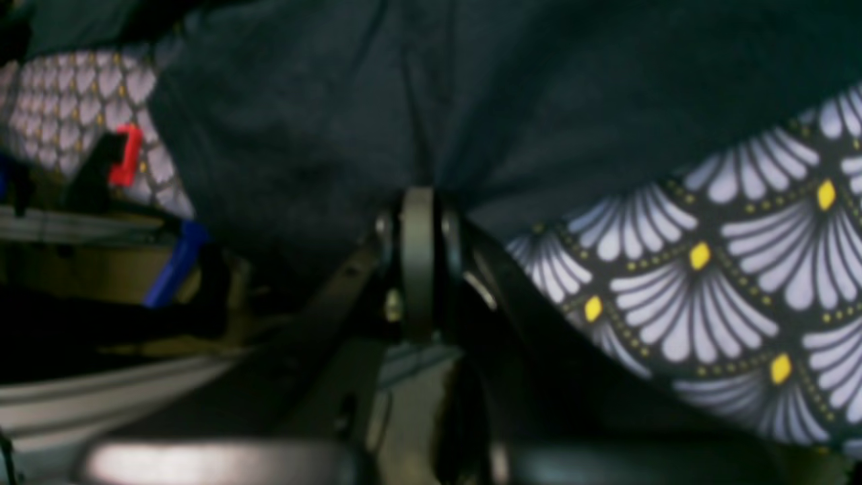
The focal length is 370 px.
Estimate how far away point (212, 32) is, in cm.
16.8
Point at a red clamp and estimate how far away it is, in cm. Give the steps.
Location: (121, 177)
Edges: (121, 186), (131, 125)
Size in pixels = sqrt((131 - 121)^2 + (186 - 125)^2) = 62 px
Real size ≈ 3.6 cm
Depth = focal length * real size / size in pixels = 370 * 3.6 / 62 = 21.5 cm
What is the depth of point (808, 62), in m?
0.084
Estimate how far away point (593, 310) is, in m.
0.100
